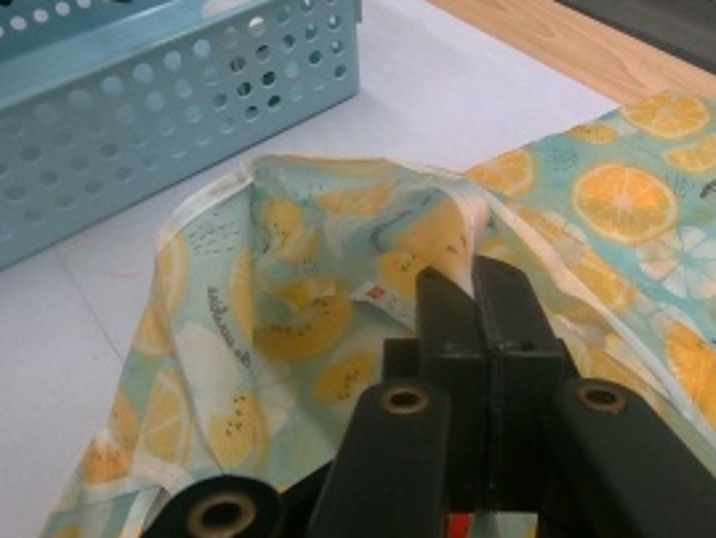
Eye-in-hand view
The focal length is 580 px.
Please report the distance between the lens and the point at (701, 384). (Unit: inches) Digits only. 8.6
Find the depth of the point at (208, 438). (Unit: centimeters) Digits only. 18.3
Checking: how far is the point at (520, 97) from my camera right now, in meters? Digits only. 0.349
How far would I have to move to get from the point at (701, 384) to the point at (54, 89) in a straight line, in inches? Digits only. 11.5
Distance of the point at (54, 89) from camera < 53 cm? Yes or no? Yes
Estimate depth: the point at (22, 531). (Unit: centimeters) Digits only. 22.2
